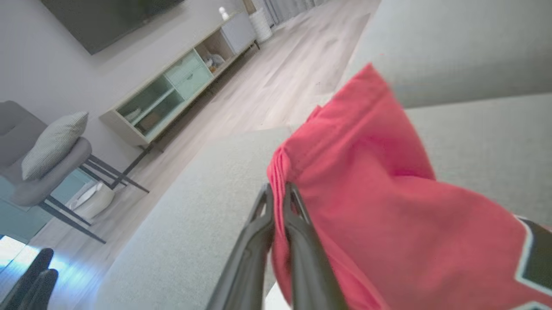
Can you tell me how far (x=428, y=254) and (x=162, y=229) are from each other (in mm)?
424

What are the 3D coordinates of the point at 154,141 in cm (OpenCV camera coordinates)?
(-112.6, -28.7, 194.1)

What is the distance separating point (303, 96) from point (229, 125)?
1.973 ft

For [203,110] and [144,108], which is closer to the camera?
[144,108]

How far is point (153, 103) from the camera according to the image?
1893 mm

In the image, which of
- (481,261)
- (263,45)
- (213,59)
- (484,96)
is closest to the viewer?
(481,261)

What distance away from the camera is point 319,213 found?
0.120m

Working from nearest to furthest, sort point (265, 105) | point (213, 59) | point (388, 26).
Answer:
point (388, 26), point (265, 105), point (213, 59)

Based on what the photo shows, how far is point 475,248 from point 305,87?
1408mm

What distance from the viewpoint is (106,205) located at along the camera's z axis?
1.676m

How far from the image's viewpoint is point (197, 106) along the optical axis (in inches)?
94.46

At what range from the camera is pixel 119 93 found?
6.240 feet

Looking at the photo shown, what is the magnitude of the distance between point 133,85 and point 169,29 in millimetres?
770

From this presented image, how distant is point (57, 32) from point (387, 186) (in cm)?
252.8

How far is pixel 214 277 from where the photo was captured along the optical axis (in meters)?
0.268

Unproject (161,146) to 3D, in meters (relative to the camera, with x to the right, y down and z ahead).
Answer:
(-1.117, -0.253, 2.061)

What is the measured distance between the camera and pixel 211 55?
2476 millimetres

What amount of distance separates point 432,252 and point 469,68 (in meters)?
0.412

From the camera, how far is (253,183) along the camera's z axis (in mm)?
351

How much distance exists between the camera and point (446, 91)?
39.1 centimetres

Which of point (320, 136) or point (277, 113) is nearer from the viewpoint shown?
point (320, 136)

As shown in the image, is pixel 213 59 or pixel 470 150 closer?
pixel 470 150

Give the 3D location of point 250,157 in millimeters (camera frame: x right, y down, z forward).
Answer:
(-50, -28, 418)
